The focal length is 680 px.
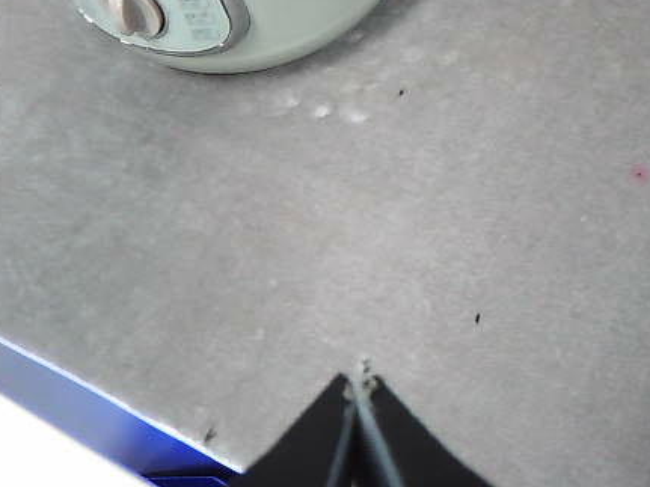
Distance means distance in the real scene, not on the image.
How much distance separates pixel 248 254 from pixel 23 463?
0.167 meters

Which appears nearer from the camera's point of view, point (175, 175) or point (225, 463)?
point (225, 463)

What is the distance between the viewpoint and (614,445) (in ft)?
1.097

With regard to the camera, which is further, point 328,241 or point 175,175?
point 175,175

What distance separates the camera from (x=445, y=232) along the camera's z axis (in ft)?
1.314

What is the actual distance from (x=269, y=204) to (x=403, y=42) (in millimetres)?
147

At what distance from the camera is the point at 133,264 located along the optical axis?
427 millimetres

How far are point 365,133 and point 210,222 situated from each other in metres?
0.114

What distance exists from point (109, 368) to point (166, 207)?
0.350 feet

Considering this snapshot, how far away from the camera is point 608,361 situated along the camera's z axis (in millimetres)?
352

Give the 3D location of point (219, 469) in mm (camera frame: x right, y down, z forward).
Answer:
(-57, 123, 372)

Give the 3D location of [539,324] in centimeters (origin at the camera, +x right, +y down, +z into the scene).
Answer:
(11.8, 4.5, 36.7)

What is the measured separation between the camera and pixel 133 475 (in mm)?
368

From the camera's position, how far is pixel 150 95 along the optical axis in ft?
1.580

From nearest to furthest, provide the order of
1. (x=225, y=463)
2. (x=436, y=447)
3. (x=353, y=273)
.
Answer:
(x=436, y=447) → (x=225, y=463) → (x=353, y=273)

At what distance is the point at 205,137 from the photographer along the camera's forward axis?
459 millimetres

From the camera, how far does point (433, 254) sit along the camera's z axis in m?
0.396

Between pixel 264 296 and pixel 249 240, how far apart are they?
0.039 metres

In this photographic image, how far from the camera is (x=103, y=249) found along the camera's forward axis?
0.435 meters

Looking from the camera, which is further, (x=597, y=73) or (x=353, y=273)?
(x=597, y=73)

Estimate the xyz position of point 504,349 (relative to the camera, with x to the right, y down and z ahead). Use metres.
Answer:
(0.098, 0.058, 0.365)

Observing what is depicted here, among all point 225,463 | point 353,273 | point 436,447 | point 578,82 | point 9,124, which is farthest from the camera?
point 9,124

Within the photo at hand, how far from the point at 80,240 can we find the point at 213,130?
0.111 metres
